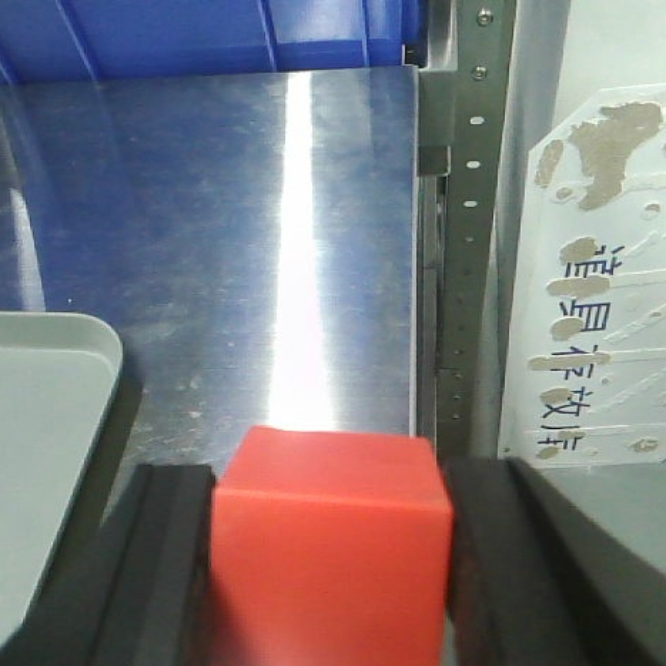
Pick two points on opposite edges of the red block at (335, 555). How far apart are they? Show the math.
Actual size ≈ 3.3 cm
Edge pixels: (211, 555), (449, 555)
Size in the image = 449 − 211 = 238 px
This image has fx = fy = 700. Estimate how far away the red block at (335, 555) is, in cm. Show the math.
Depth = focal length × actual size / size in the image = 700 × 3.3 / 238 = 9.7 cm
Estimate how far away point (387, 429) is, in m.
0.303
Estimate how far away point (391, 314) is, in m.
0.345
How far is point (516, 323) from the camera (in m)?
0.923
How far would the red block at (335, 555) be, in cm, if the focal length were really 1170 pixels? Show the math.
Depth = focal length × actual size / size in the image = 1170 × 3.3 / 238 = 16.2 cm
